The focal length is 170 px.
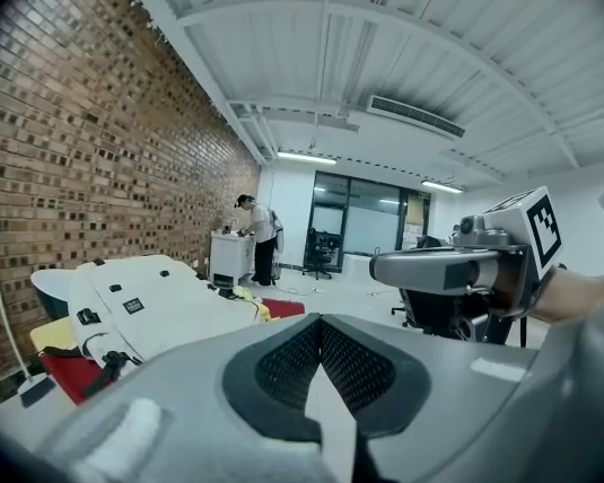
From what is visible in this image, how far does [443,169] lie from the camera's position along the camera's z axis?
2913 mm

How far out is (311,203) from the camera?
411.7cm

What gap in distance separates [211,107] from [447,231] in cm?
560.4

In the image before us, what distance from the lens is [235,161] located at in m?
2.660

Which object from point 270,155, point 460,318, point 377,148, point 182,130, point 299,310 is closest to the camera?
point 460,318

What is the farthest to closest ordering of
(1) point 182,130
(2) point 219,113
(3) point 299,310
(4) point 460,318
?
(2) point 219,113
(1) point 182,130
(3) point 299,310
(4) point 460,318

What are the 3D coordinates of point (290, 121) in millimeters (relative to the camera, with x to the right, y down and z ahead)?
(-204, -1861, 2299)

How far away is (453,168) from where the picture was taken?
2695 millimetres

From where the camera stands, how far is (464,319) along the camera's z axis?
99 millimetres

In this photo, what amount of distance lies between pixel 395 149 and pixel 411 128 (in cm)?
120.4

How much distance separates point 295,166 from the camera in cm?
404.2

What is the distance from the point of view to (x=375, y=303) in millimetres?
2519

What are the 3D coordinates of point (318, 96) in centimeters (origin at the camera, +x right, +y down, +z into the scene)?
(18.1, -182.0, 171.9)

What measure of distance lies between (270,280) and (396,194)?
403.0cm

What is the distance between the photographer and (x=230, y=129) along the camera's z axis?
2239 millimetres

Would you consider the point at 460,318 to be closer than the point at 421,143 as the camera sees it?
Yes

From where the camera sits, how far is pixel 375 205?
14.080 ft

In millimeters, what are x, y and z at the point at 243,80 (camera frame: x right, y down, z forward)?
(-830, -2112, 1679)

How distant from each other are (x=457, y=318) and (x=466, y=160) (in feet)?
13.376

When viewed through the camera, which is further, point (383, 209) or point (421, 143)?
point (383, 209)

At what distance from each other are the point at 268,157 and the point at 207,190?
226.4 centimetres

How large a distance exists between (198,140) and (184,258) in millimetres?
1390

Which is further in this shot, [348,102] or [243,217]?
[243,217]
